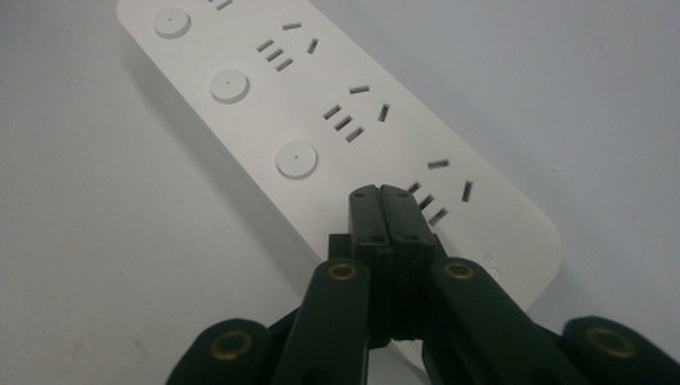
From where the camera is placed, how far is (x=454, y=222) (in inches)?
4.58

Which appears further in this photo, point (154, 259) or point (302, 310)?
point (154, 259)

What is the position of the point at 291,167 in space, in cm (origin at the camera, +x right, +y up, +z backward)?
(-1.7, 0.9, -12.3)

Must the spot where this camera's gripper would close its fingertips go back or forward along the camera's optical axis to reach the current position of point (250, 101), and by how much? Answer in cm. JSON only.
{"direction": "forward", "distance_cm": 2.2}

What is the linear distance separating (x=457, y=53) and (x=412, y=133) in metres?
0.078

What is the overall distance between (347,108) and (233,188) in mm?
63

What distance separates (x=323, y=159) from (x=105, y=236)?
4.05 inches

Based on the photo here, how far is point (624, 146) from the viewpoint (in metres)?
0.160

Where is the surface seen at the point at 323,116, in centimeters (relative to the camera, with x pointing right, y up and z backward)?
(-0.6, 2.8, -13.1)

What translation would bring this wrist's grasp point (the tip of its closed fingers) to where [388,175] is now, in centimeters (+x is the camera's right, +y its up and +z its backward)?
(0.8, 1.2, -1.0)

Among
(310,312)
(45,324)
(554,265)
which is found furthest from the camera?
(45,324)

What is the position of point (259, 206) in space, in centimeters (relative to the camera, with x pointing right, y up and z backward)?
(-3.5, -0.6, -15.3)

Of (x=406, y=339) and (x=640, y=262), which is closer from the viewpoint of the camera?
(x=406, y=339)

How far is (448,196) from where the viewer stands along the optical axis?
11.9cm

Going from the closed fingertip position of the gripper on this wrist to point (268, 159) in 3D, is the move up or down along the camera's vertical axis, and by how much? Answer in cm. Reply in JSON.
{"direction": "up", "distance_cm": 1.8}

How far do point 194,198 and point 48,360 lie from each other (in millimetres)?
81

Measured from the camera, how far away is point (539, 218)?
11.6 centimetres

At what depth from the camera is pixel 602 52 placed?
0.177m

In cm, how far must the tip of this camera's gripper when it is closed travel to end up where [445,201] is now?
2.8

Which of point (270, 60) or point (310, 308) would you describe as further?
point (270, 60)

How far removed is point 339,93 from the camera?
0.134 m

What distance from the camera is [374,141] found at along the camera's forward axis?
0.127 meters

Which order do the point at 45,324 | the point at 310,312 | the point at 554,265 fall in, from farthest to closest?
the point at 45,324
the point at 554,265
the point at 310,312

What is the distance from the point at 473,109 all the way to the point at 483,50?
36mm

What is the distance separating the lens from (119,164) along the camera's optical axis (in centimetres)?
16.0

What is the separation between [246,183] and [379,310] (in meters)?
0.099

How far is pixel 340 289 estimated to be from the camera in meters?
0.065
